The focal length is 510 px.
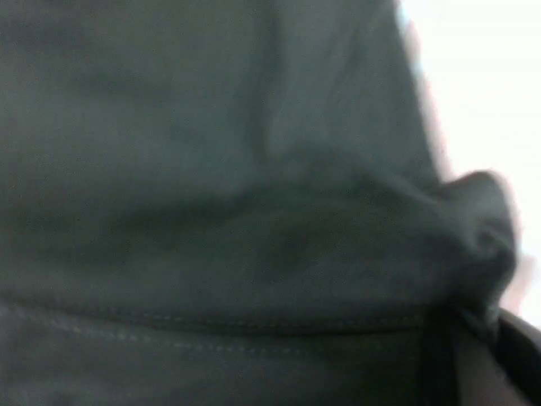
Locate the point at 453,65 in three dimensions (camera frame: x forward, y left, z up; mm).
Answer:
(129, -46, 35)

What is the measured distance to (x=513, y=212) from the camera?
0.425 feet

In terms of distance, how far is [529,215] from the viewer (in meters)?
0.13

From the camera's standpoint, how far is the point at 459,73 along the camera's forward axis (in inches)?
5.06

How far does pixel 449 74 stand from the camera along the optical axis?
0.423ft

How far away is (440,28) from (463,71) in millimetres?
12

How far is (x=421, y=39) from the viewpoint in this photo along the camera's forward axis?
0.13 meters

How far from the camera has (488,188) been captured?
0.13m

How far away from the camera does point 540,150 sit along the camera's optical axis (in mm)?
127

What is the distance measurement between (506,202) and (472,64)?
0.04 metres

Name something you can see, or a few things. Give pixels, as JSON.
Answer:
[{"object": "dark fabric", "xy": [163, 170]}]

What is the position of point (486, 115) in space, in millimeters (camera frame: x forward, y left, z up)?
(128, -54, 22)

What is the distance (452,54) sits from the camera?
0.13 meters
